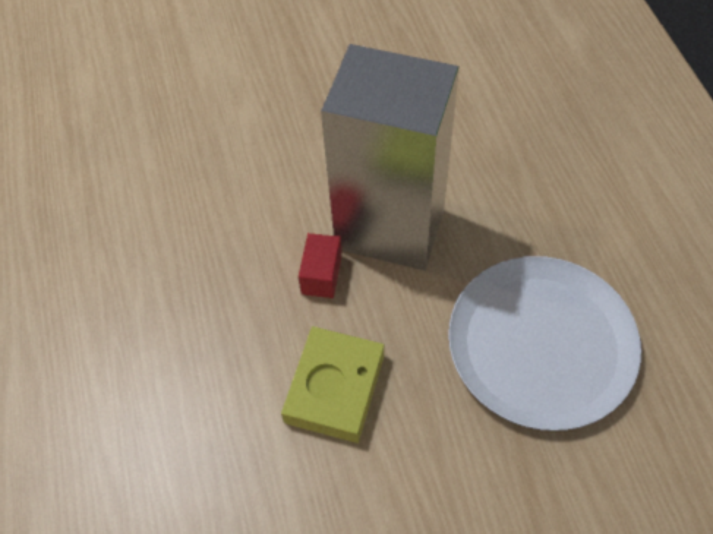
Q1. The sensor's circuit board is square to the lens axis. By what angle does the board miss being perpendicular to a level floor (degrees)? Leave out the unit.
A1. 60

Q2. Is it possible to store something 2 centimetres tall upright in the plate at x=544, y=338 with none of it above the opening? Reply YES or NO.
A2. NO

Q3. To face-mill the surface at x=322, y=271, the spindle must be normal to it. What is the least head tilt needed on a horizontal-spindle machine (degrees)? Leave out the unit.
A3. 88

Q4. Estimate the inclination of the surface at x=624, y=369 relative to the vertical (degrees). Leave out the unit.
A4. 57

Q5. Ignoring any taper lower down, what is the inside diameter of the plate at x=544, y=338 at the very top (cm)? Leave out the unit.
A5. 15

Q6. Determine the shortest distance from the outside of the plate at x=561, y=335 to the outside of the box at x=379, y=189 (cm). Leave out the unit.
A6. 4

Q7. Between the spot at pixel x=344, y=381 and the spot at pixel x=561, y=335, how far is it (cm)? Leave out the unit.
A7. 18

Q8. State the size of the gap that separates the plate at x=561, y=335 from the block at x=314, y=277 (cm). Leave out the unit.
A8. 10

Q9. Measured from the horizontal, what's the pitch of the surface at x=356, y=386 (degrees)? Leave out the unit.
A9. 0

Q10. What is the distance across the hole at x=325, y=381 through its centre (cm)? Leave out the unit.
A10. 3

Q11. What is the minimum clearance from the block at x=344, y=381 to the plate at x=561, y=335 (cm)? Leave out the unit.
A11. 5

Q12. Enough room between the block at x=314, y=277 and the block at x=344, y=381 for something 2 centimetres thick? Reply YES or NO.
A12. YES

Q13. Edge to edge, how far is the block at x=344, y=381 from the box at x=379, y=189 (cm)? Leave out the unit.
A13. 8

